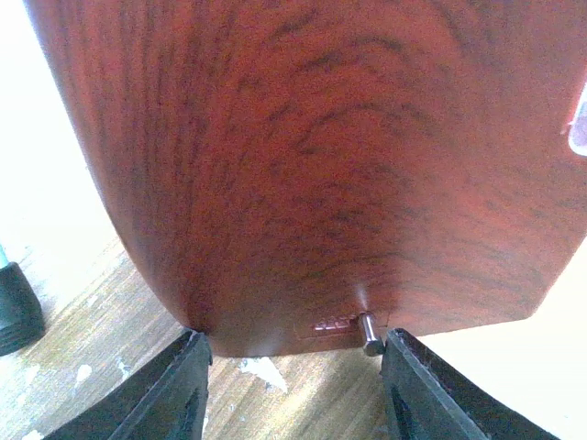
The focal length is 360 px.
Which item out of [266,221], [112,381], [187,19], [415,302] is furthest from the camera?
[112,381]

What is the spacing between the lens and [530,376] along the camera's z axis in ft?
0.32

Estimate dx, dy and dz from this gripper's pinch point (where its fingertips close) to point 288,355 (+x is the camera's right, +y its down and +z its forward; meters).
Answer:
(-0.002, 0.005, 0.012)

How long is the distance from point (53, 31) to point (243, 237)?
4.0 cm

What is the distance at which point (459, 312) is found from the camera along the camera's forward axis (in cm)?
9.5

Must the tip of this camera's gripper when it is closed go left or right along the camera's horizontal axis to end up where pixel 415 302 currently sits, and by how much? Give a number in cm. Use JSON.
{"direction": "right", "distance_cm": 3.0}

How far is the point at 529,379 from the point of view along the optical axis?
96mm

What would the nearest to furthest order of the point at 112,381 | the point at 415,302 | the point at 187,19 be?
the point at 187,19 → the point at 415,302 → the point at 112,381

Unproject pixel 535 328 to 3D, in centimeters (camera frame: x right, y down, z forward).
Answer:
(7.0, 3.0, 10.3)

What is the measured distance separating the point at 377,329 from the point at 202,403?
0.05 meters

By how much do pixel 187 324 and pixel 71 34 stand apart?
0.07 meters

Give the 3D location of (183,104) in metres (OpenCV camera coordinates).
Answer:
(-0.014, -0.016, 0.047)

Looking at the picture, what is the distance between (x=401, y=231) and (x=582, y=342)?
0.07 meters

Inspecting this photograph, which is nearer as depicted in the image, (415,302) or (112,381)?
(415,302)

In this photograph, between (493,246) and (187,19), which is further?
(493,246)

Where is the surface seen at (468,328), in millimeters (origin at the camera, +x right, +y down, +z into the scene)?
(52, 31, 105)

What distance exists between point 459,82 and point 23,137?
215mm

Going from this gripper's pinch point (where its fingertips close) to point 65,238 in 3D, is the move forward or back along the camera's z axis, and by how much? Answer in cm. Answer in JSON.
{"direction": "forward", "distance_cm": 4.9}

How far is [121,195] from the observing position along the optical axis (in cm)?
5.8

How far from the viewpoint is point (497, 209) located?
0.218 ft

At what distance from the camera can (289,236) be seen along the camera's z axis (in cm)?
6.7

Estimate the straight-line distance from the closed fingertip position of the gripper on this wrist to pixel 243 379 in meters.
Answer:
0.02

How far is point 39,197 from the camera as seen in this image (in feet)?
0.52

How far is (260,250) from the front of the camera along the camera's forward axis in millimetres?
70

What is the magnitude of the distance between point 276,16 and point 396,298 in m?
0.07

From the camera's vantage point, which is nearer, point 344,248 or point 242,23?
point 242,23

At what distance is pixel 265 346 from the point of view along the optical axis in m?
0.10
